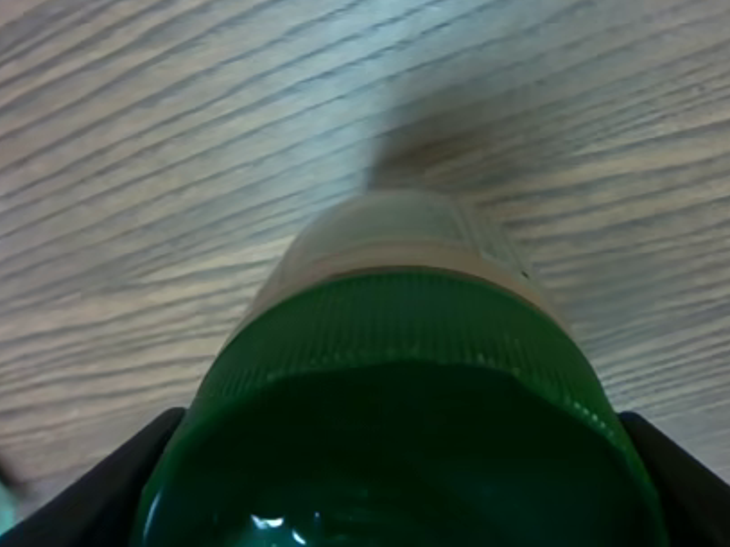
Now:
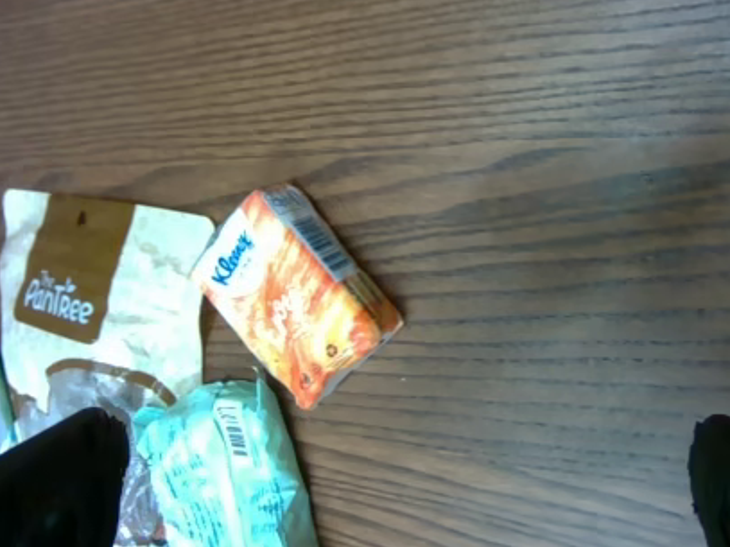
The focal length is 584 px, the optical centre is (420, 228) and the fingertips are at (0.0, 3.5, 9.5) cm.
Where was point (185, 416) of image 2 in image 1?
out of view
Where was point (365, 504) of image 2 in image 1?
[12, 392]
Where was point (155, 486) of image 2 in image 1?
out of view
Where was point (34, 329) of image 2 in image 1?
out of view
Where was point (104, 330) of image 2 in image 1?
out of view
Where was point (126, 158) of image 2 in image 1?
out of view
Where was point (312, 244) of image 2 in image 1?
out of view
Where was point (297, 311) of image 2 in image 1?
out of view
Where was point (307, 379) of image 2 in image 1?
out of view
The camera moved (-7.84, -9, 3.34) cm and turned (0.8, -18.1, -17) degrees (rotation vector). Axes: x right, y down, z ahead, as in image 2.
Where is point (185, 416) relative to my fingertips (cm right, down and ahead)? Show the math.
Match in image 1: out of view, so can't triangulate
Depth ≈ 26.2 cm
Right of the camera = (x - centre x) · depth / focal length = (185 - 420) · 26.2 / 584 = -10.5 cm
Down from the camera = (y - centre y) · depth / focal length = (416 - 228) · 26.2 / 584 = 8.4 cm
Offset = (right, down, depth) - fingertips = (-10.5, 8.4, 26.2) - (0.0, 3.5, 9.5) = (-10.5, 4.9, 16.7) cm
Would closing now pinch that exact spot? no
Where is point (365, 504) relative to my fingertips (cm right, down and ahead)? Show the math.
Match in image 1: (12, 392)
Lens distortion: small
Without the rotation = (12, 392) rotated by (-0.8, 18.1, 17) degrees = (216, 292)
Parallax in y = 292 - 504 = -212 px
Pixels from centre = 292 - 228 = 64 px
Depth = (focal length · move down - pixels from centre · move ahead) / parallax = (584 · (-9) - 64 · 3.34) / (-212) = (-5256 - 213.76) / (-212) = -5469.76 / (-212) = 25.8 cm
Right of the camera = (x - centre x) · depth / focal length = (365 - 420) · 25.8 / 584 = -2.4 cm
Down from the camera = (y - centre y) · depth / focal length = (504 - 228) · 25.8 / 584 = 12.2 cm
Offset = (right, down, depth) - fingertips = (-2.4, 12.2, 25.8) - (0.0, 3.5, 9.5) = (-2.4, 8.7, 16.3) cm
Would closing now pinch that exact spot? no
